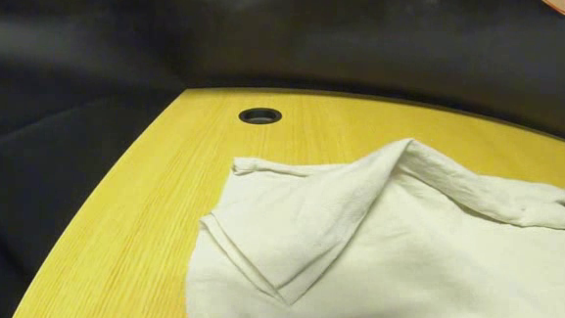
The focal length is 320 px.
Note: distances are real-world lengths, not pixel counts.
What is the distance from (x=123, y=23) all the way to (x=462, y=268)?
477 mm

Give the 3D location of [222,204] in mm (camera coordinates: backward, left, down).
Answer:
(-219, 43, 37)

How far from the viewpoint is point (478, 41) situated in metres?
0.390

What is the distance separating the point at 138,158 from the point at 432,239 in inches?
10.75

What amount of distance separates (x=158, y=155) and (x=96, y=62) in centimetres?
22.8

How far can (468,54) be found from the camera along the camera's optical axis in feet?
1.330

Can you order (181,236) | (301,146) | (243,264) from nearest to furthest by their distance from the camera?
1. (243,264)
2. (181,236)
3. (301,146)

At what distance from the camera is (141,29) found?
14.65 inches

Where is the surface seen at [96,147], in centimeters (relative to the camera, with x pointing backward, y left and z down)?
(-43.9, 29.1, -3.7)

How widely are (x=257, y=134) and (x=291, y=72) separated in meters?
0.162

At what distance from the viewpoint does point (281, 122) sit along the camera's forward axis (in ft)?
1.217

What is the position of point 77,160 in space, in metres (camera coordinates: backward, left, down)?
(-0.433, 0.326, -0.016)

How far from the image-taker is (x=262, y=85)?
1.524ft

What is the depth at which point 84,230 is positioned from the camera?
0.634 feet

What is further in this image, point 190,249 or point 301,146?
point 301,146

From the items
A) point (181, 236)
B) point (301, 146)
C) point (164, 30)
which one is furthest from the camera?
point (164, 30)

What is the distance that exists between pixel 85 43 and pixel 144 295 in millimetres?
403

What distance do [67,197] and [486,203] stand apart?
57.4cm

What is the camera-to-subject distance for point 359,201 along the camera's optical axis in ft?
0.569

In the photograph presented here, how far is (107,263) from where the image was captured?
0.542 ft

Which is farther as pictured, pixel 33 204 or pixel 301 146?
pixel 33 204

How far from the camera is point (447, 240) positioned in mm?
180

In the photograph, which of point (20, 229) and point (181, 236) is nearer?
point (181, 236)
